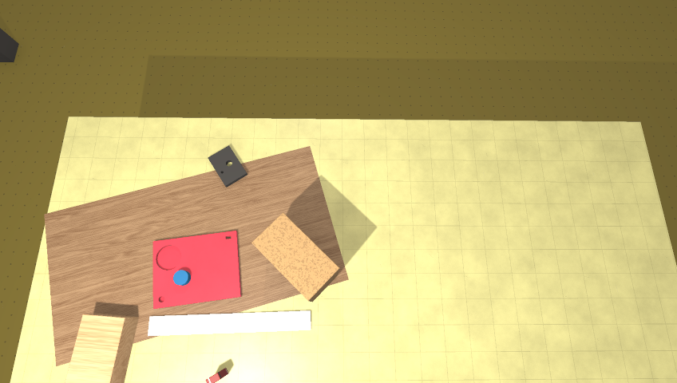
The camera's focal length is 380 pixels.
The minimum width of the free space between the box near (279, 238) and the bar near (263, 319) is 16 millimetres.
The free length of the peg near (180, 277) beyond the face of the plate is 15 millimetres.
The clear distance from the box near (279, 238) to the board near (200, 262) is 53 millimetres.
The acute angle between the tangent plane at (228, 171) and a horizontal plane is 0°.
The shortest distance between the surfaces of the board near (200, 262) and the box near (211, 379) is 116 millimetres.
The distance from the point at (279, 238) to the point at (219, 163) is 272 millimetres.
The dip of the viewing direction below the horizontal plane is 73°.
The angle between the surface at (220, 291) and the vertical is 90°.
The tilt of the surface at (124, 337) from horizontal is 89°.
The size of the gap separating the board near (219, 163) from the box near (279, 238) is 149 millimetres.
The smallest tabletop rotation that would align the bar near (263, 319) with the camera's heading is 84°.
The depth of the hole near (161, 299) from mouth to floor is 7 millimetres.
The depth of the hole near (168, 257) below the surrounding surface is 7 millimetres.
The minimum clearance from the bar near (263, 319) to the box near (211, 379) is 57 millimetres.
